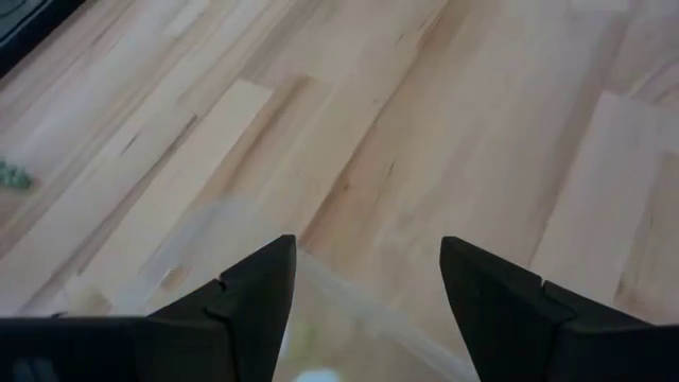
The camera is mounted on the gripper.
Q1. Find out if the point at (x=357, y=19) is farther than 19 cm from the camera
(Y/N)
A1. Y

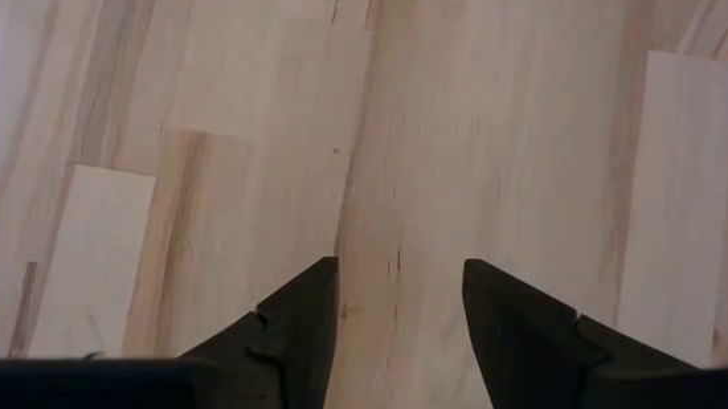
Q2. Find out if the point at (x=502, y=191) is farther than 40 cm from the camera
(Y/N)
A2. N

